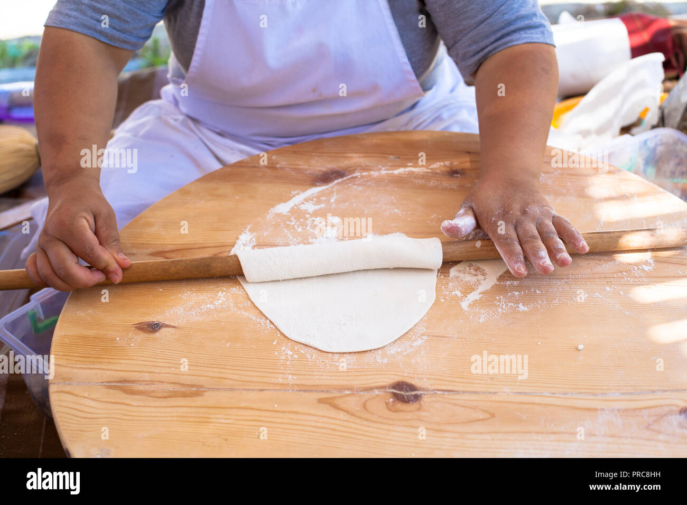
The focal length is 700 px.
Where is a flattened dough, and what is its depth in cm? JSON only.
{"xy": [344, 292], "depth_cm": 67.3}
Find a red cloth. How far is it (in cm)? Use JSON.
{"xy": [650, 36], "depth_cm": 132.9}
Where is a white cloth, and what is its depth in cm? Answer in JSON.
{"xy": [614, 105], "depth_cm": 119.3}
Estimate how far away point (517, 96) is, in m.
0.746
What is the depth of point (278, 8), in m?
0.762
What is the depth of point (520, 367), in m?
0.607
